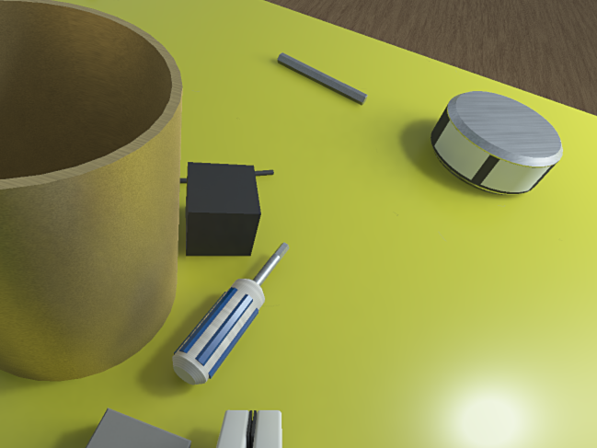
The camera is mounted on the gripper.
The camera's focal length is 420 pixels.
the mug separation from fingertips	4 in
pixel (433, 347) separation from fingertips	4 in
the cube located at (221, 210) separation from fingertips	4 in
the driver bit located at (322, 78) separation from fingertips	11 in
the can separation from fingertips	9 in
